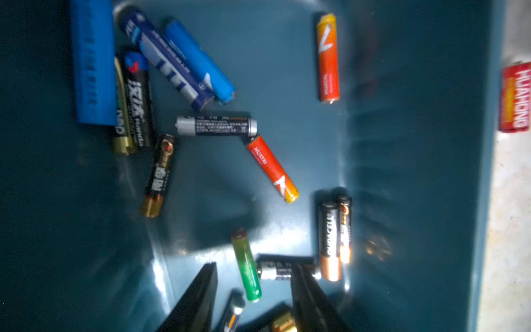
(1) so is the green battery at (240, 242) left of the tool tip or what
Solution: yes
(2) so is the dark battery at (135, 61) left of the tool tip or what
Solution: yes
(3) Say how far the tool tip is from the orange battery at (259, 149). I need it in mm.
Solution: 61mm
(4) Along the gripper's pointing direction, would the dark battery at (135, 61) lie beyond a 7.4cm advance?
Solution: no
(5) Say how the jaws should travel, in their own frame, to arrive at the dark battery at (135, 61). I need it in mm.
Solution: left 60mm / up 90mm / forward 40mm
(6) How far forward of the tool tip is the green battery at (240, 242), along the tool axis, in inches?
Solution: 0.8in
